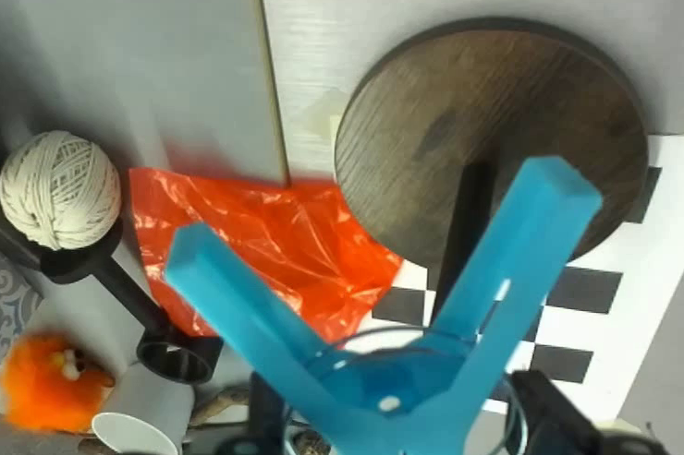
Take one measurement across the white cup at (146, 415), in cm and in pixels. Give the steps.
True size ≈ 8.0 cm
Endpoints: (109, 399), (185, 432)
Apparent size = √((185 - 109)² + (432 - 399)²) = 83 px
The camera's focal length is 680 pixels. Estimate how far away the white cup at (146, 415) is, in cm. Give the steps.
Distance = focal length × true size / apparent size = 680 × 8.0 / 83 = 65.5 cm
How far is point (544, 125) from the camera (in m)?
0.347
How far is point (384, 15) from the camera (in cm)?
34.4
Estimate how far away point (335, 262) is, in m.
0.465
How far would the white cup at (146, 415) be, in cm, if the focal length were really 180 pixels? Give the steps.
Distance = focal length × true size / apparent size = 180 × 8.0 / 83 = 17.3 cm
